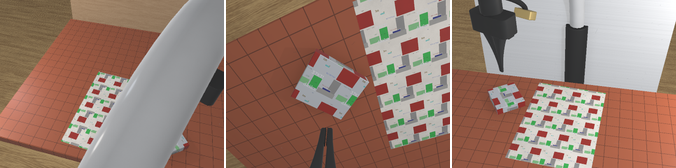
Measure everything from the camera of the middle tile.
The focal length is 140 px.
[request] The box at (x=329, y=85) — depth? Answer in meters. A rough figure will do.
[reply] 0.22 m
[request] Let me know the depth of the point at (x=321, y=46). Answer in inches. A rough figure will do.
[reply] 9 in
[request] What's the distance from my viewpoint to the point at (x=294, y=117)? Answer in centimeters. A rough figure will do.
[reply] 27 cm
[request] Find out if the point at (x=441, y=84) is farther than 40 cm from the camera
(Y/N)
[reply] N
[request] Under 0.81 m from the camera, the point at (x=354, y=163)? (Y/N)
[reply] Y
